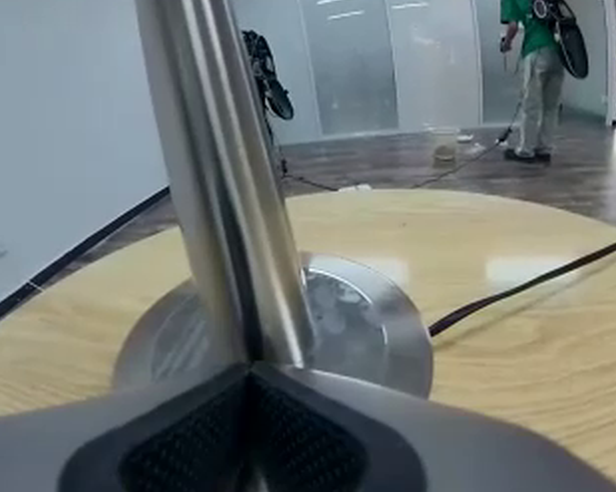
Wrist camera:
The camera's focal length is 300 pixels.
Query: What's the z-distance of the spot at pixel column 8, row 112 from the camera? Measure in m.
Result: 1.30 m
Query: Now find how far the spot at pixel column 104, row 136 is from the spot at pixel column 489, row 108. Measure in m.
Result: 4.62 m
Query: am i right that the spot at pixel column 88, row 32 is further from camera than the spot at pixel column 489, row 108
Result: Nope
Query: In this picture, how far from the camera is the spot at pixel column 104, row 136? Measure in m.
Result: 2.16 m
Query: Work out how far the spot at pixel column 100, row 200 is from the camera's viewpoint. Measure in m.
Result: 2.18 m
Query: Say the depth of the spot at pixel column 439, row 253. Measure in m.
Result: 0.26 m
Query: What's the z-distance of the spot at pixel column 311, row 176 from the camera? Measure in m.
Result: 2.91 m
